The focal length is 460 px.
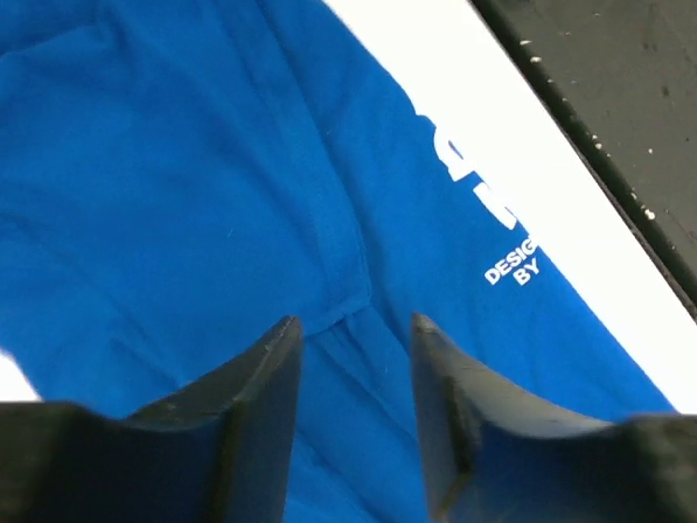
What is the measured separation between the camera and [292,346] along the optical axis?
122mm

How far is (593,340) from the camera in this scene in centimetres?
24.0

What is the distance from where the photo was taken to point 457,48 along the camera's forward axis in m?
0.230

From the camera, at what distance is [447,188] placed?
223mm

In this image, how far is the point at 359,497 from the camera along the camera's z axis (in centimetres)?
24.1

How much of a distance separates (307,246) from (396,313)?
56 mm

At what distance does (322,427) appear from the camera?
235 millimetres

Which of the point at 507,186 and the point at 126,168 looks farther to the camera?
the point at 507,186

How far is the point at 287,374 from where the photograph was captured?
4.60 inches

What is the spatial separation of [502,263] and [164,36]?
0.195 meters

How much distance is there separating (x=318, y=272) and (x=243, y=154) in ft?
0.222

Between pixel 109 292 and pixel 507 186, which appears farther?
pixel 507 186

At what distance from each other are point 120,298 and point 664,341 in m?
0.285

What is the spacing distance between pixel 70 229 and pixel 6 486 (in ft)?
0.690

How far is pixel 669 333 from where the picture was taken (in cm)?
24.7

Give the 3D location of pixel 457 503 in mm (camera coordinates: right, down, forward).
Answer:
(19, 42, 78)

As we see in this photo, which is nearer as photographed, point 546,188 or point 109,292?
point 109,292

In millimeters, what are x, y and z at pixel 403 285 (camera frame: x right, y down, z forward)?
(28, 12, 232)

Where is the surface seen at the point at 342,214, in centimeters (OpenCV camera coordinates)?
(-0.3, -2.4, 22.9)

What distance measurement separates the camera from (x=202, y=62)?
8.40 inches

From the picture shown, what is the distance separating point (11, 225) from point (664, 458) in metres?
0.247
